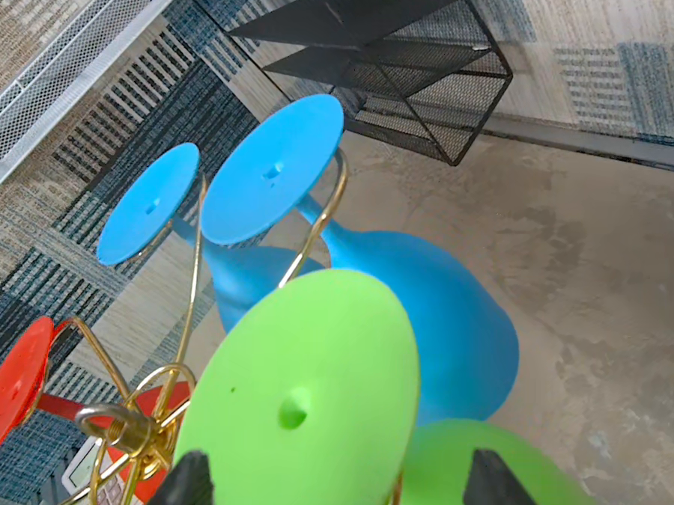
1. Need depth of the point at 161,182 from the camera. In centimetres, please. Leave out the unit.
28.1
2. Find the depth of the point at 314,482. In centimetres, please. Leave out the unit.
11.7
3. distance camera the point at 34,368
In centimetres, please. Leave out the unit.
26.5
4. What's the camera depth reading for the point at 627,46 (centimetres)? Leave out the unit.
45.1
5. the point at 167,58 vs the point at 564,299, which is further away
point at 167,58
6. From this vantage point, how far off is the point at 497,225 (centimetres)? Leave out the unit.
56.4
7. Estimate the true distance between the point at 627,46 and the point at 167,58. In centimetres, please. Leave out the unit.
61.0
